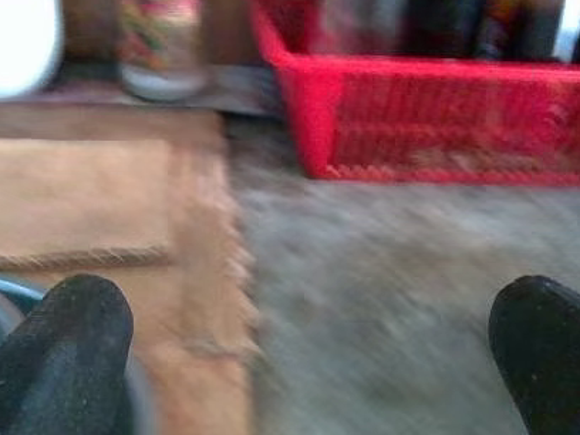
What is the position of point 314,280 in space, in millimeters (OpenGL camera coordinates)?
(11, -30, -271)

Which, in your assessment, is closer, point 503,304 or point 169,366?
point 503,304

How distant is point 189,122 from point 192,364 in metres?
0.249

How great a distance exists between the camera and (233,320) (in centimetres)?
23.2

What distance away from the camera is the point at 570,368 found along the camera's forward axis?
0.263 feet

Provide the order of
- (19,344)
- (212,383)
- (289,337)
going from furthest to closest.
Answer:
1. (289,337)
2. (212,383)
3. (19,344)

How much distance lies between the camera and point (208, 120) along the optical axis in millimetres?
427

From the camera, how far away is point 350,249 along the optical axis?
300 millimetres

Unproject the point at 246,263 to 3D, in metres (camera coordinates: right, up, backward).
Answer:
(-0.021, -0.022, -0.276)

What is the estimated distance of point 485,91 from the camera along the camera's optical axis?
33.6 cm

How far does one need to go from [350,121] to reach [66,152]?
0.170m

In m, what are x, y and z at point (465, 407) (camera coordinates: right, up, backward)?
(0.064, -0.070, -0.212)

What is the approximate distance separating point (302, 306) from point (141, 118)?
0.223m

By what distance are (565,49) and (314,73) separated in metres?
0.163

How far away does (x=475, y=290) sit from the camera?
280 mm

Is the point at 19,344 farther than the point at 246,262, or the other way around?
the point at 246,262

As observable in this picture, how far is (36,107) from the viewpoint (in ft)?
1.353

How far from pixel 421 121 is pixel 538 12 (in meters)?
0.099

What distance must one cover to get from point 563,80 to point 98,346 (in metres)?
0.325

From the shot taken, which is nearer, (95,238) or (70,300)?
(70,300)

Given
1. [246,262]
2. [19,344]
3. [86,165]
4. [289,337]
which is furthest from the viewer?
[86,165]

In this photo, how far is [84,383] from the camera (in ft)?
0.242

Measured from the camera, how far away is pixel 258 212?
1.062ft
